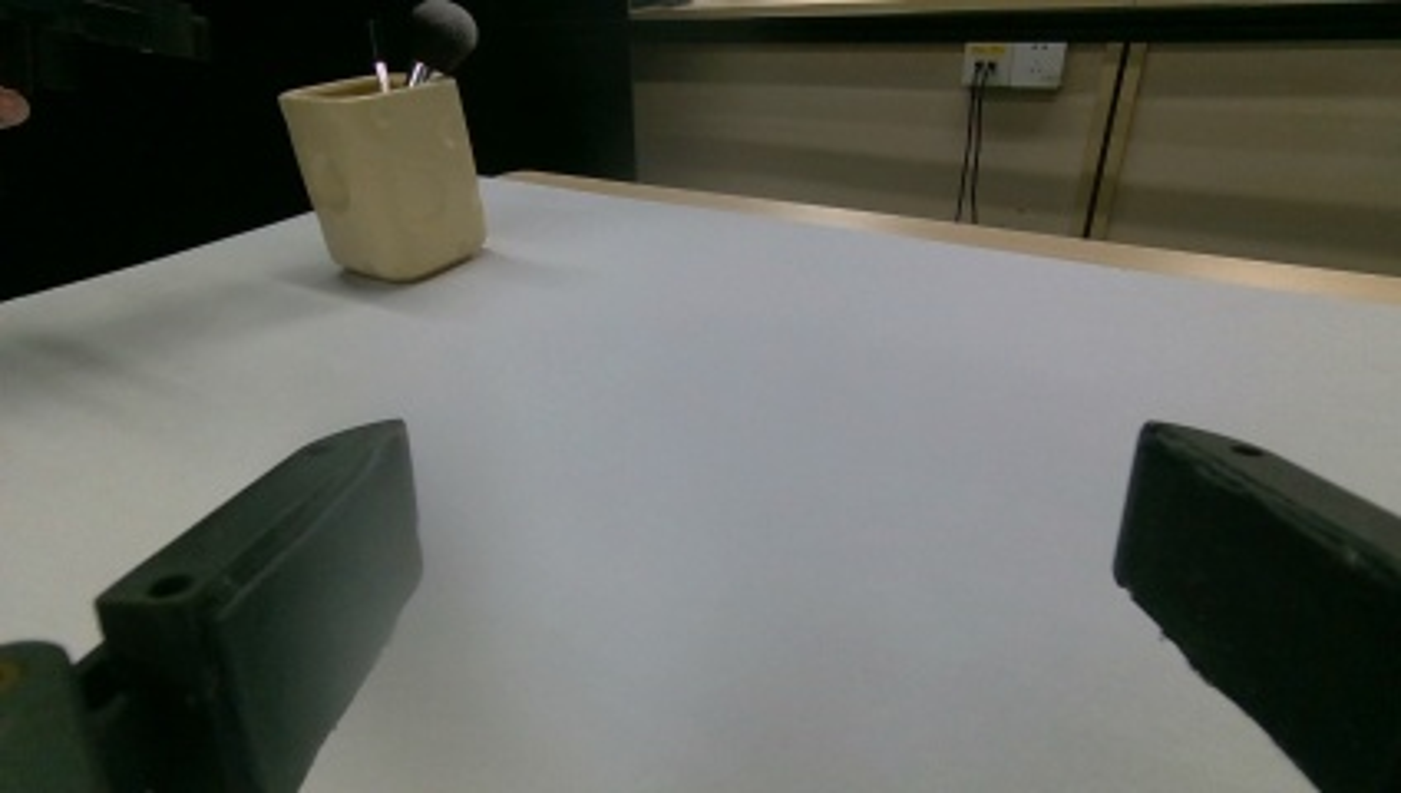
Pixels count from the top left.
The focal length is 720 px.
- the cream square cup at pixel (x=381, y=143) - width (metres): 0.10
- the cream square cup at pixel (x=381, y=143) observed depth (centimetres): 40
